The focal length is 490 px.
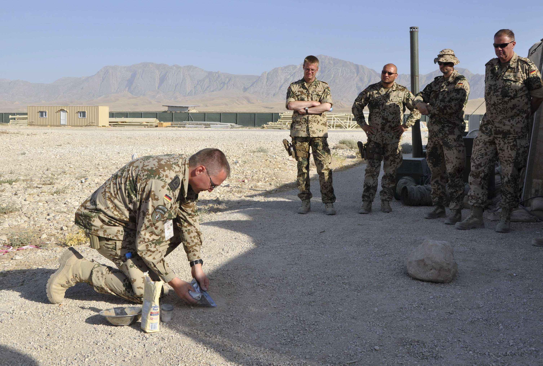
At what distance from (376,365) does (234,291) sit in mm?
1589

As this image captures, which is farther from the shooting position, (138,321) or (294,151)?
(294,151)

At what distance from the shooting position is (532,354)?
119 inches

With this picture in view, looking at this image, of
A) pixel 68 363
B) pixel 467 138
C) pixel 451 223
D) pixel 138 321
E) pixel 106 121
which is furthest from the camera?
pixel 106 121

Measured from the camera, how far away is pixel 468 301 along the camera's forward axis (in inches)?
151

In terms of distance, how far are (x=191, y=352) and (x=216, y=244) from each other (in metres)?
2.53

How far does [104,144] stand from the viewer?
1923 cm

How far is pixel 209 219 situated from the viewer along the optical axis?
724cm

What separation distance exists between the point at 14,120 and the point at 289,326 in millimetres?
47020

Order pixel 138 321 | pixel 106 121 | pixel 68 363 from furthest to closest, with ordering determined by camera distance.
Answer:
pixel 106 121
pixel 138 321
pixel 68 363

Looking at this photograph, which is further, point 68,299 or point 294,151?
point 294,151

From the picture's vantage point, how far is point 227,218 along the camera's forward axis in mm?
7090

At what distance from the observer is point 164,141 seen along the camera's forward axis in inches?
808

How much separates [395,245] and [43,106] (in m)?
42.4

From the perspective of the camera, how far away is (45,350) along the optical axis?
320cm

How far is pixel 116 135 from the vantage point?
24547mm

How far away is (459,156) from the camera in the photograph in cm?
615

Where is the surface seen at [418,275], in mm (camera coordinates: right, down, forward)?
(1289, 814, 4270)

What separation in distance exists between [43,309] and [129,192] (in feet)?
4.10

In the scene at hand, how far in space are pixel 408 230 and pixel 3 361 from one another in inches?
174

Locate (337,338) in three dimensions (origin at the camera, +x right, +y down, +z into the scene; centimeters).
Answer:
(45, 106, 331)

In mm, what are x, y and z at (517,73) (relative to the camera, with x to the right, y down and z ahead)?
(2744, -1221, 5434)

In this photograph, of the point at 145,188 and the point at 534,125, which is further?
the point at 534,125
